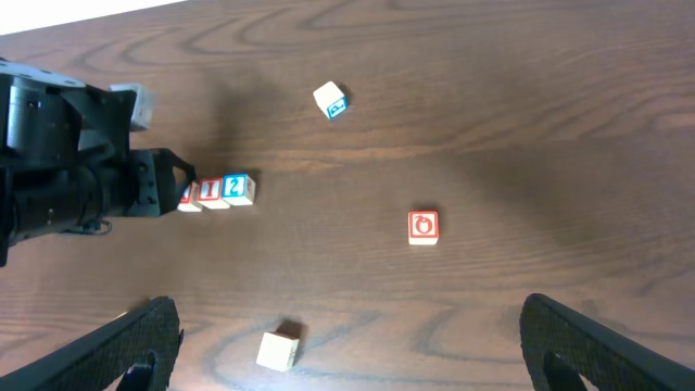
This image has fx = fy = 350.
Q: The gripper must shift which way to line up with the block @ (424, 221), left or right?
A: right
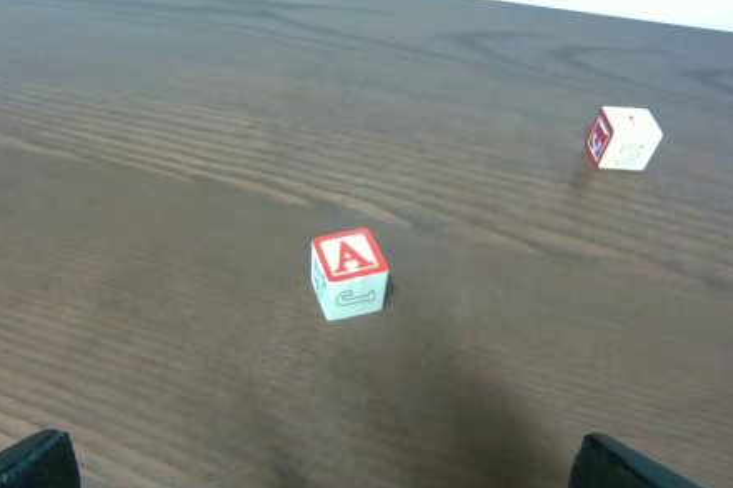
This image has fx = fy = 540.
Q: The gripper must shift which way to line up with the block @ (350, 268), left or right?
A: right
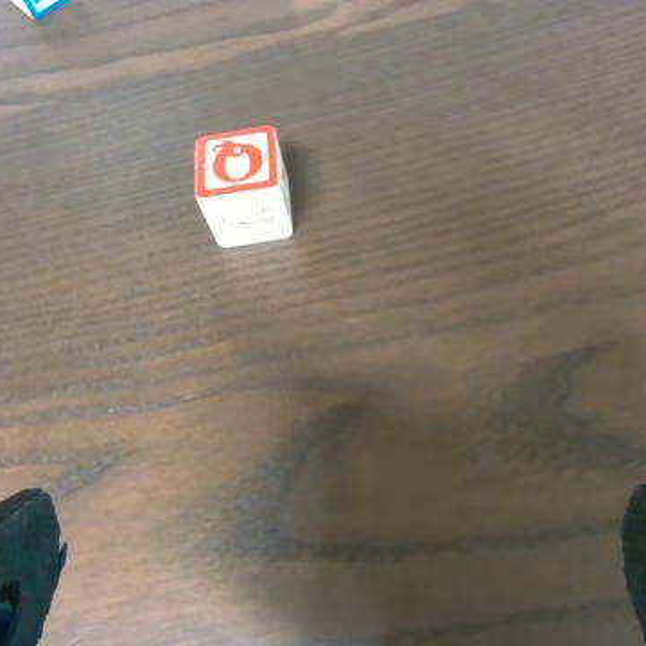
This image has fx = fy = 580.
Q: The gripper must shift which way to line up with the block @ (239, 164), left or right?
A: left
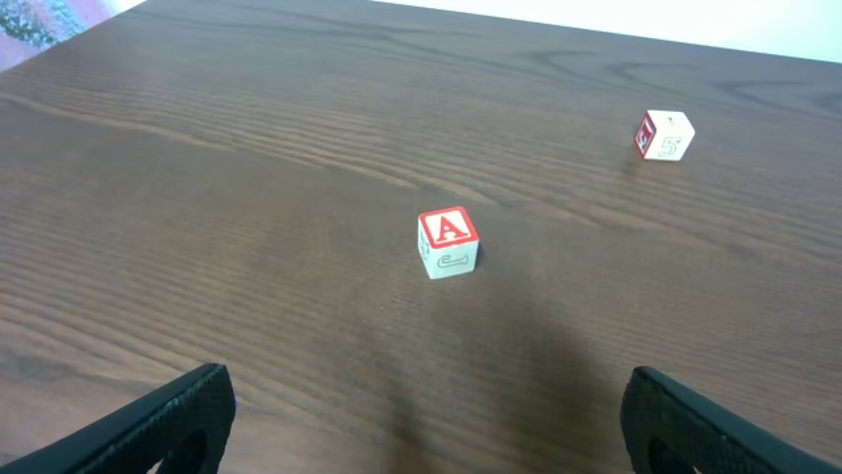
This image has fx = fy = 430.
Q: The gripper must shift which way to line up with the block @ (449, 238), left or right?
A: right
